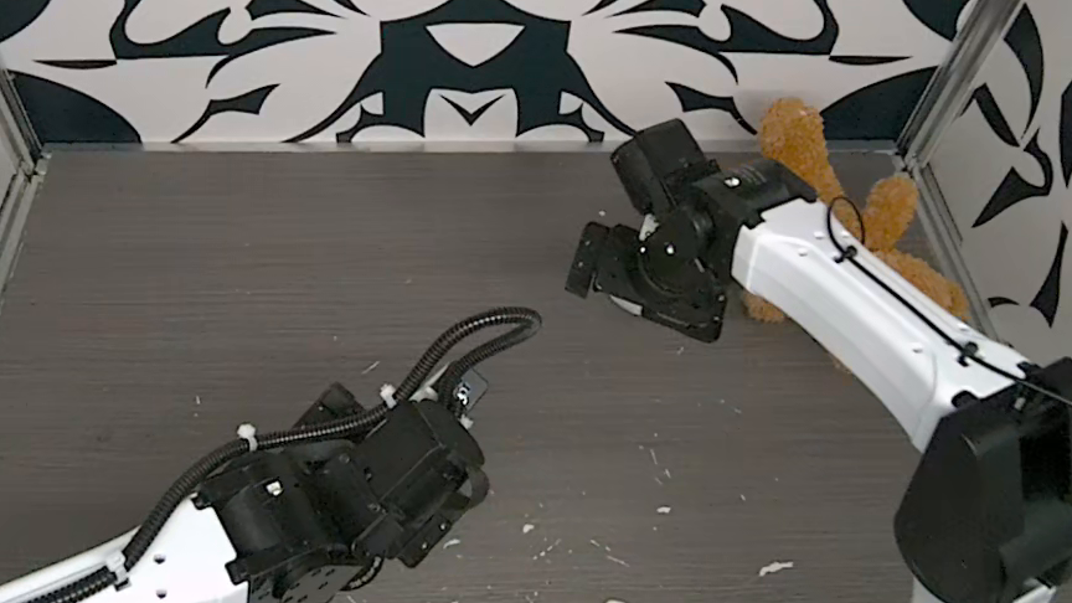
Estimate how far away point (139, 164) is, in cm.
126.6
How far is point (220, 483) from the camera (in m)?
0.530
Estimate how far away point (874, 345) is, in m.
0.552
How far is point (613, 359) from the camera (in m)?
1.052
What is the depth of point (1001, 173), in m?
1.115
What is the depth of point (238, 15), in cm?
113.4
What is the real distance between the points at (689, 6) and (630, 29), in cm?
7.3
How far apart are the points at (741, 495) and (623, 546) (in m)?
0.134
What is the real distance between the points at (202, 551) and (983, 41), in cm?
108.7
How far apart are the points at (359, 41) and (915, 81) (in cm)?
72.1
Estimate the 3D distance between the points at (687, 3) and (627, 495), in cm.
58.2
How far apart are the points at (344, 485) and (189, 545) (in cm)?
10.5
